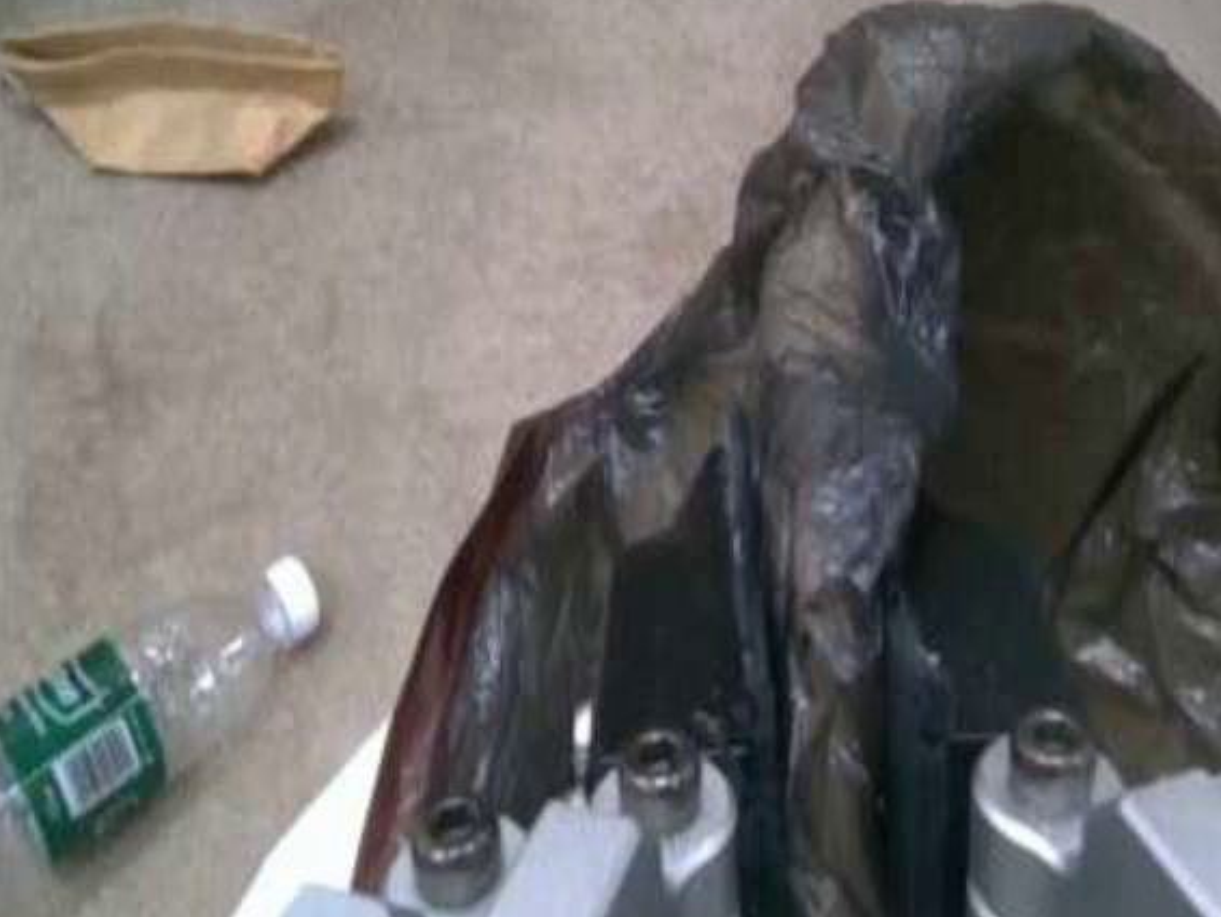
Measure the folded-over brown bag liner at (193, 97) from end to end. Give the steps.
Actual size: about 20.5 cm
Opposite edges: (25, 92), (338, 102)
Size in pixels = sqrt((338 - 25)^2 + (102 - 92)^2) = 313 px
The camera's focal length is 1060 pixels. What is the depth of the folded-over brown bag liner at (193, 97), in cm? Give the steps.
Depth = focal length * actual size / size in pixels = 1060 * 20.5 / 313 = 69.4 cm
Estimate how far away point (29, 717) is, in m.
0.46
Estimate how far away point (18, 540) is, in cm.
57.1
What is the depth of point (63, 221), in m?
0.69
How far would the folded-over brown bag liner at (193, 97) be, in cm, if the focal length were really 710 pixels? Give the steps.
Depth = focal length * actual size / size in pixels = 710 * 20.5 / 313 = 46.5 cm
